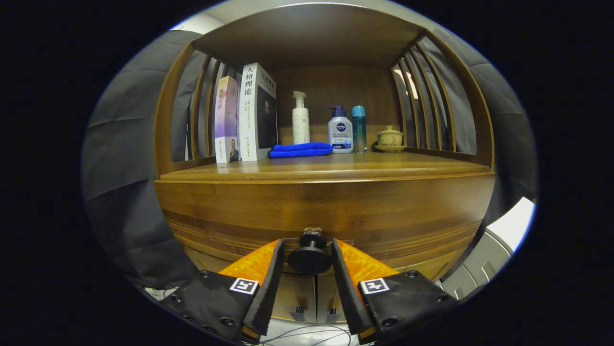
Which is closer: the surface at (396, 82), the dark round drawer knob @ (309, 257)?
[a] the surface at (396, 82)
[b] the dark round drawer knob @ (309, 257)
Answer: [b]
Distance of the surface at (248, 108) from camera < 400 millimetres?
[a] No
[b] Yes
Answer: [b]
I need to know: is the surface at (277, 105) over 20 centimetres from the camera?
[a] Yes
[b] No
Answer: [a]
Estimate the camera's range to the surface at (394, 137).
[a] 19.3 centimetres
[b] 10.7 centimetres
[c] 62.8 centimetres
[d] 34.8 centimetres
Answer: [d]
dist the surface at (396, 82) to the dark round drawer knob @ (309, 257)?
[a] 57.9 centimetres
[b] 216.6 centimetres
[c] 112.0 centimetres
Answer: [a]
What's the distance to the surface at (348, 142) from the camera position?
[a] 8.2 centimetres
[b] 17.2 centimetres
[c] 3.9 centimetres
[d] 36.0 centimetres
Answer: [d]
